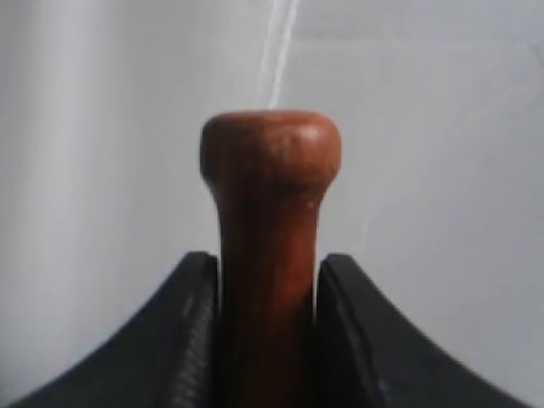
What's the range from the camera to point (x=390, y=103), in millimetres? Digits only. 516
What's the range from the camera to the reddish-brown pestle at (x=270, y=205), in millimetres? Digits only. 106
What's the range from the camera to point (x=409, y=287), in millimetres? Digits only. 537
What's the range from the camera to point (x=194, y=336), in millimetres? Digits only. 89
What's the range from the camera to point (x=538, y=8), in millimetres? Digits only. 471
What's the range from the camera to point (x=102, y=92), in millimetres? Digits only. 605
